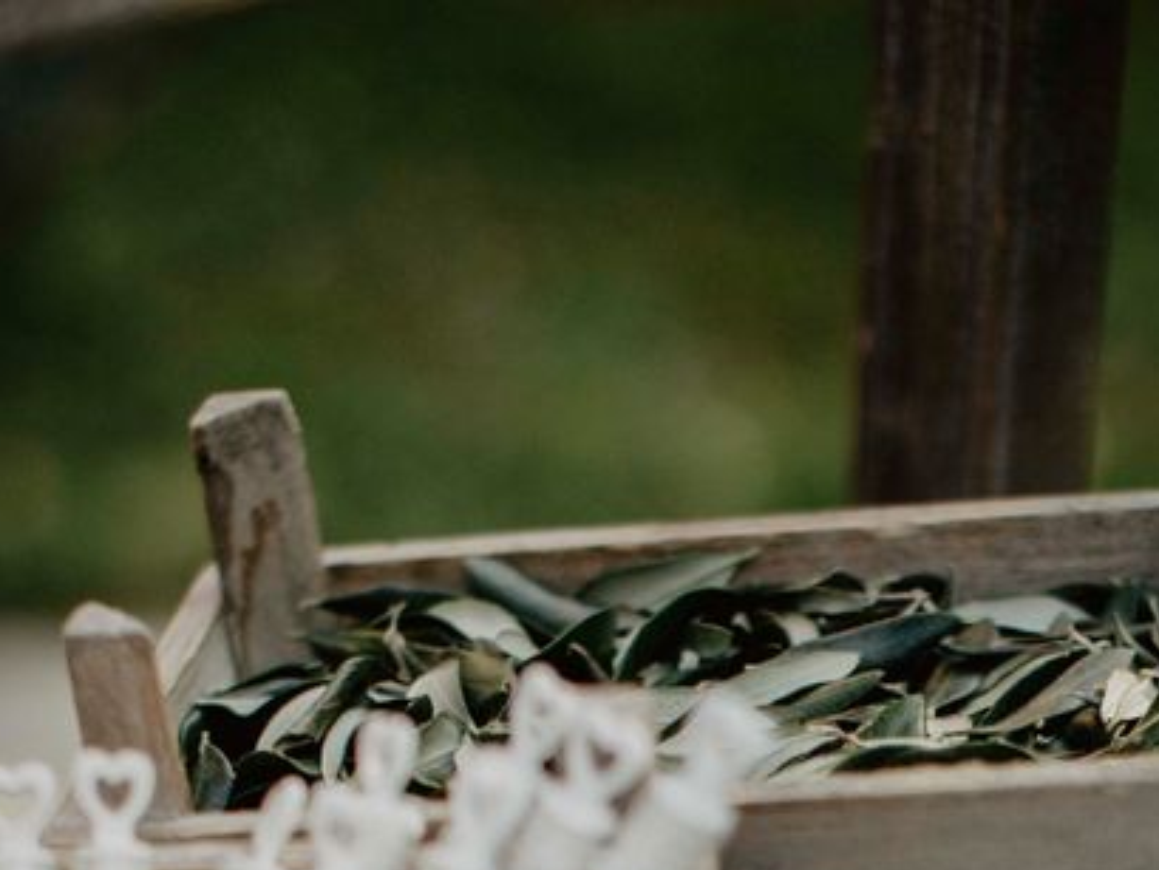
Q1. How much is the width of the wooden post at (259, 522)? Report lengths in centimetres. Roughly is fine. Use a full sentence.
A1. The span of the wooden post at (259, 522) from edge to edge is 3 centimetres.

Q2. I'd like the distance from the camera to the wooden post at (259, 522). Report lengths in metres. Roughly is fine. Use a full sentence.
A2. From the lens, the wooden post at (259, 522) is about 1.05 metres away.

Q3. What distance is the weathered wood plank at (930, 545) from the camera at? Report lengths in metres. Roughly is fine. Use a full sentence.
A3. The distance from the camera to the weathered wood plank at (930, 545) is 1.04 metres.

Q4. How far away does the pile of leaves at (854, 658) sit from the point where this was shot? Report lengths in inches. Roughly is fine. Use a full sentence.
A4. From where the picture was taken, the pile of leaves at (854, 658) is about 38 inches away.

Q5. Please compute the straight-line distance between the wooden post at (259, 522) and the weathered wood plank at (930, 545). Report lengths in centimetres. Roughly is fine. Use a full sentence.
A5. As the crow flies, the wooden post at (259, 522) to the weathered wood plank at (930, 545) is 18 centimetres.

